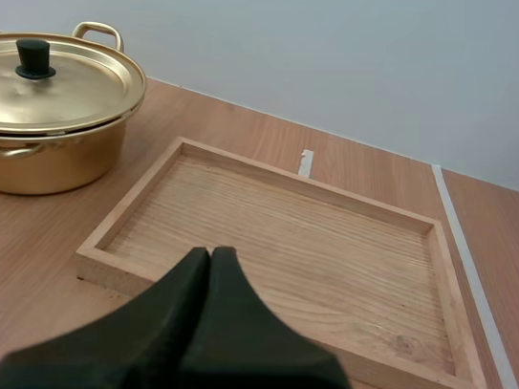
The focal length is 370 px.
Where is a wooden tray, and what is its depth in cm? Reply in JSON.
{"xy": [271, 235], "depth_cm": 30.2}
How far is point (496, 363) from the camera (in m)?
0.258
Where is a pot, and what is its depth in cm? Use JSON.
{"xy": [37, 116], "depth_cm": 25.9}
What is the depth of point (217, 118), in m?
0.456
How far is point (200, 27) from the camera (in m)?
0.454
